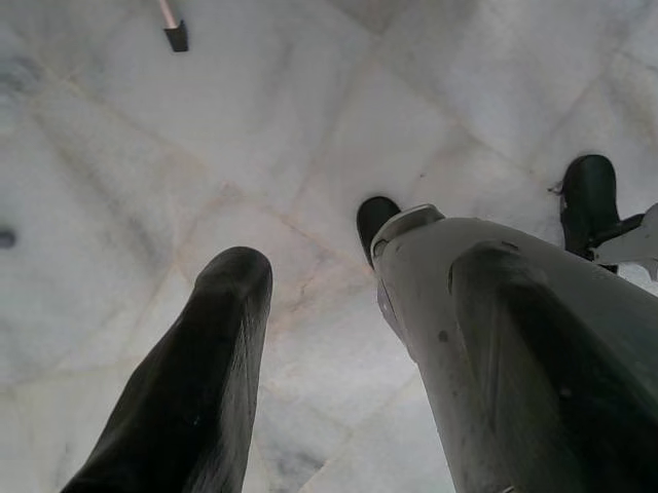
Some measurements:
> Which one is closer up, the spot at [492, 377] or the spot at [378, 189]?
The spot at [492, 377]
> how far is it the spot at [210, 133] to the spot at [466, 202]
I need it in centimeters.
Approx. 37.4 cm
> Guess how far the spot at [294, 89] is from the lens. I need it in centimeters.
Approx. 57.2 cm
> How far from the camera would you say the spot at [301, 374] is in centimeters?
Approx. 63.6 cm
> Find the real distance, not the image one, between the spot at [378, 189] and the spot at [80, 127]. I need it in centimeters.
Approx. 43.4 cm
